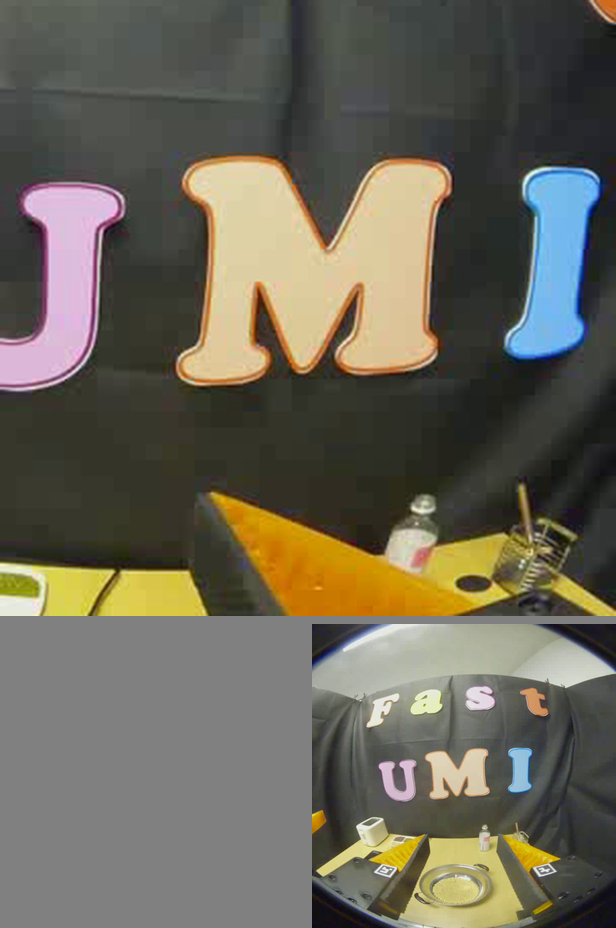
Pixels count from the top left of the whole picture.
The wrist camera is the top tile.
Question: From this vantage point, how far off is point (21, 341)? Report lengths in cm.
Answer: ~71.3 cm

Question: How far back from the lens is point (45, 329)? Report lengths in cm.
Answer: ~71.7 cm

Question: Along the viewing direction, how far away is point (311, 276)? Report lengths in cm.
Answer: ~77.4 cm

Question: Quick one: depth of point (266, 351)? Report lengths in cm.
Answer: ~78.0 cm

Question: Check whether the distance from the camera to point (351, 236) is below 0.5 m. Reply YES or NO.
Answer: NO

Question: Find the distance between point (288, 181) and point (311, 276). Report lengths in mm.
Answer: ~128 mm

